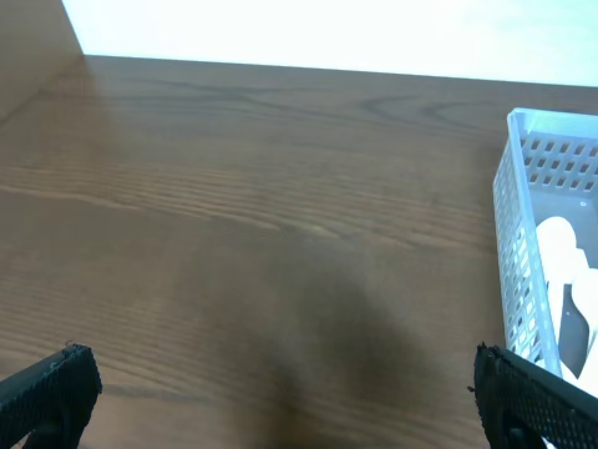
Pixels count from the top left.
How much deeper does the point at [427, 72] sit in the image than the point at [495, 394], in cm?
around 53.4 cm

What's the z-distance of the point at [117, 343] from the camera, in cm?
around 34.0 cm

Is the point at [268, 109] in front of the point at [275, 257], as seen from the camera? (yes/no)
no

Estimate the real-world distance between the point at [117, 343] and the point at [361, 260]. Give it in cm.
around 23.4 cm

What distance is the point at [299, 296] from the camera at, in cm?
around 37.0 cm

